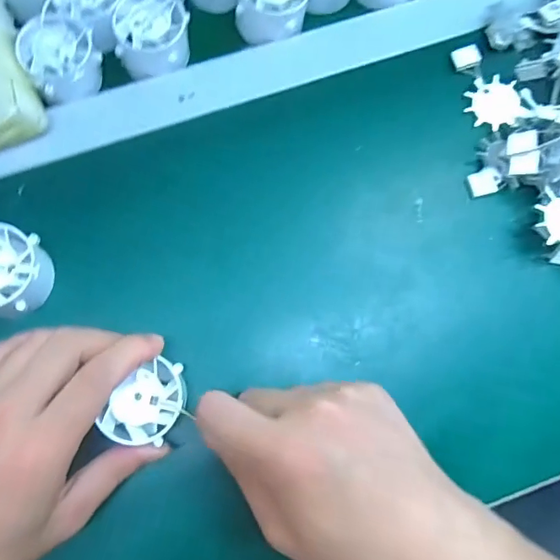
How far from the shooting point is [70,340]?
0.787ft

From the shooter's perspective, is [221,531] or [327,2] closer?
[221,531]

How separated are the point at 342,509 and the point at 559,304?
211mm

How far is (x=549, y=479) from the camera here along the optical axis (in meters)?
0.309

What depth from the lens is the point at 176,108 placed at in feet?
1.094

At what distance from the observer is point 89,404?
225mm

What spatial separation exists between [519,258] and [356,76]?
6.68 inches

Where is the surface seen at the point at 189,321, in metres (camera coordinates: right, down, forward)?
(-0.069, 0.031, 0.355)

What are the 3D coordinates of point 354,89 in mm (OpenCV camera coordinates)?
(52, -139, 360)

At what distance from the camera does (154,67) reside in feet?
1.082

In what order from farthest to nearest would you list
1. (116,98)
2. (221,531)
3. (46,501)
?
1. (116,98)
2. (221,531)
3. (46,501)

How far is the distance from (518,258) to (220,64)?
249mm

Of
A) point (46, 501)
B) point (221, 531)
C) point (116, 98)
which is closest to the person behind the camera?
point (46, 501)

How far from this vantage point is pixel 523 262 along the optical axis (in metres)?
0.344

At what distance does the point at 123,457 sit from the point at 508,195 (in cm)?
29.6

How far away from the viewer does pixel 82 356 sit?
0.238m

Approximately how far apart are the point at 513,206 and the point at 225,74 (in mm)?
220

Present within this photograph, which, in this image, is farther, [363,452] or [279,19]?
[279,19]

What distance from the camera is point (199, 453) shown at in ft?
0.959

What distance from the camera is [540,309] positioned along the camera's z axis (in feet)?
1.109

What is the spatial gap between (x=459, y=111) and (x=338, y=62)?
9.2cm

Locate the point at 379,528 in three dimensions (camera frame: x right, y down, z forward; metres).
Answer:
(0.043, 0.111, 0.224)

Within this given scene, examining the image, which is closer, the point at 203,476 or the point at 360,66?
the point at 203,476
